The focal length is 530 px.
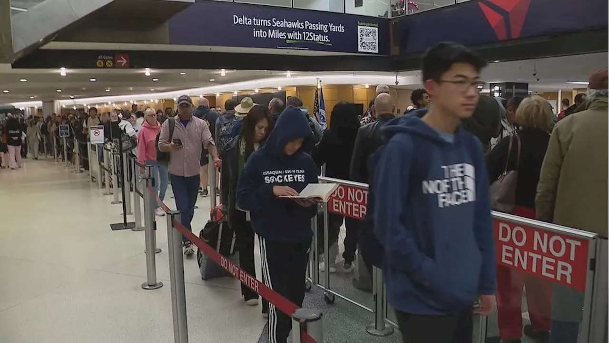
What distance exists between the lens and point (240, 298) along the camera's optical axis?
179 inches

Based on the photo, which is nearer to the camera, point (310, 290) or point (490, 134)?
point (490, 134)

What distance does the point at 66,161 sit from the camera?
54.7 ft

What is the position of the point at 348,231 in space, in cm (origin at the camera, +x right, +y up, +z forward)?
(40, -54, 474)

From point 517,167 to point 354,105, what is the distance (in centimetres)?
200

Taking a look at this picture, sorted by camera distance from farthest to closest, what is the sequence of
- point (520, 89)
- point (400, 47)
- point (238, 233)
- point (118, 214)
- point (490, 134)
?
1. point (520, 89)
2. point (400, 47)
3. point (118, 214)
4. point (238, 233)
5. point (490, 134)

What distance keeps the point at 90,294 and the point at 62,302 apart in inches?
10.0

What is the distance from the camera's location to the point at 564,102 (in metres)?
10.3

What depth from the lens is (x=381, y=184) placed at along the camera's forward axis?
1.65 meters

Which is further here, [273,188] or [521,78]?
[521,78]

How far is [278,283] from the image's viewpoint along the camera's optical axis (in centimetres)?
302

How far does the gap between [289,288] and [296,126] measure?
0.94 meters

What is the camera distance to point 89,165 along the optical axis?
12.8 metres

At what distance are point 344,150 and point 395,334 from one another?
1.85m

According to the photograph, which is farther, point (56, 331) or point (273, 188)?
point (56, 331)

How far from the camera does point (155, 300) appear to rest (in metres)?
4.60

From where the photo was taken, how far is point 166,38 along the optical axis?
11.6 metres

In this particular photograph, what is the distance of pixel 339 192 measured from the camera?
160 inches

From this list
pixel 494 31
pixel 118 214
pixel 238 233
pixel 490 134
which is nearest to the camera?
pixel 490 134

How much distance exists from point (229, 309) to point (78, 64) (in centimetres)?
1063

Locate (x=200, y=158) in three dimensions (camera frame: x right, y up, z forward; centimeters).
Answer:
(-115, 14, 580)

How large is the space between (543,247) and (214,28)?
36.0 ft

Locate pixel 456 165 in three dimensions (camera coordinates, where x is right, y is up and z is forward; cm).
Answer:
(49, 2, 169)
